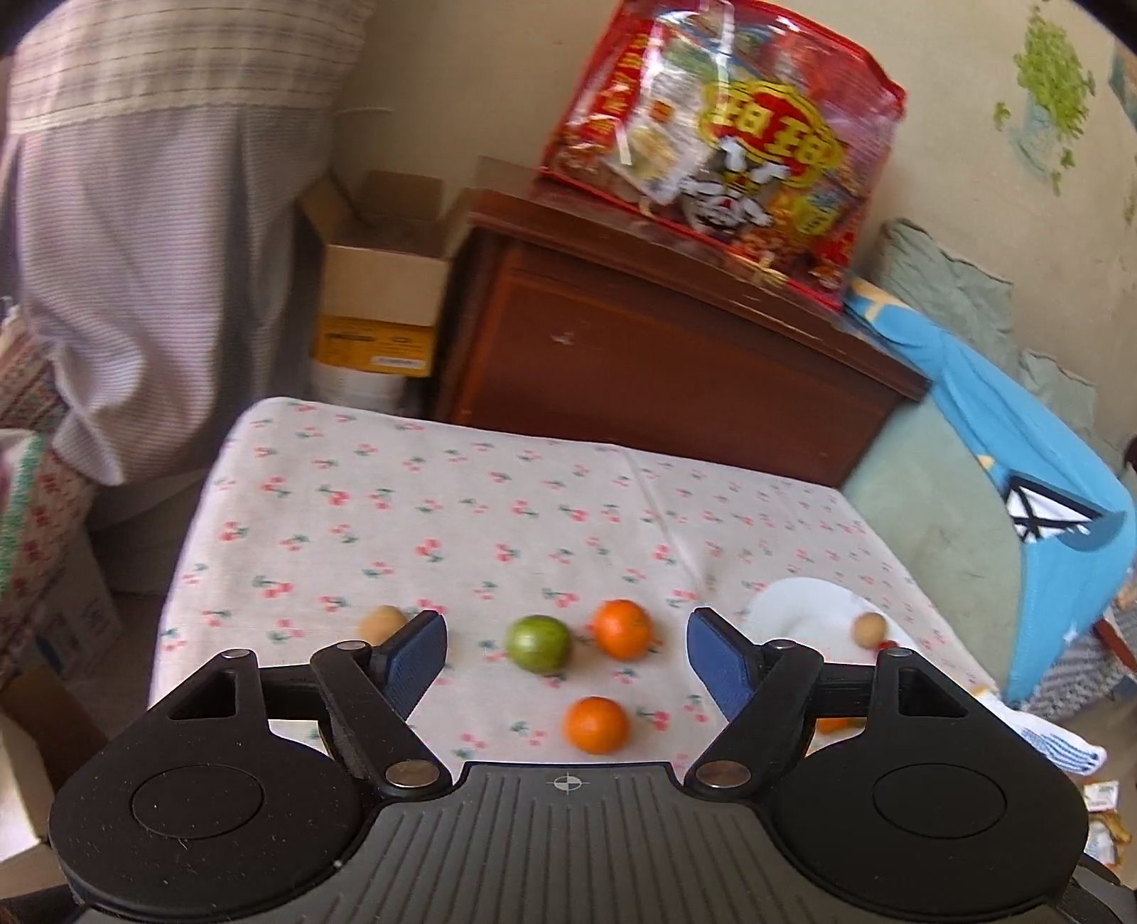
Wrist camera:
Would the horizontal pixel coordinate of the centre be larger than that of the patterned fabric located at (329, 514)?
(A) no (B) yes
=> B
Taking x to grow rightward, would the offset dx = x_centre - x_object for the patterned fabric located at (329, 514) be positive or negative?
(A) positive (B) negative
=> A
